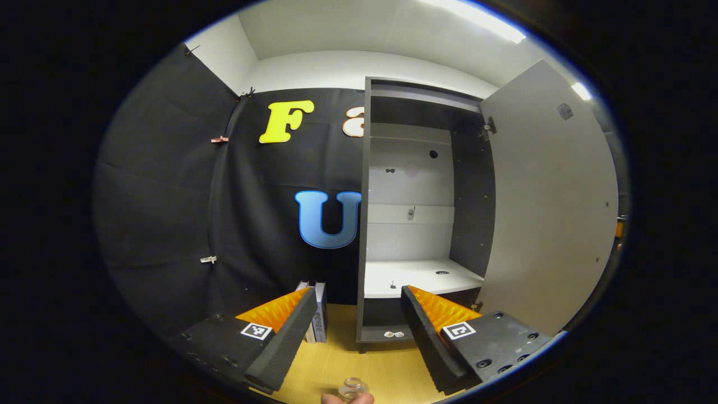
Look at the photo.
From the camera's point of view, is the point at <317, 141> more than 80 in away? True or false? False.
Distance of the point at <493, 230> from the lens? About 15.1 in.
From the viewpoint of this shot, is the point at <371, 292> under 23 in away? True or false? True.
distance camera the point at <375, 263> About 24.5 in.
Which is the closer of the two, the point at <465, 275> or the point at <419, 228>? The point at <465, 275>.
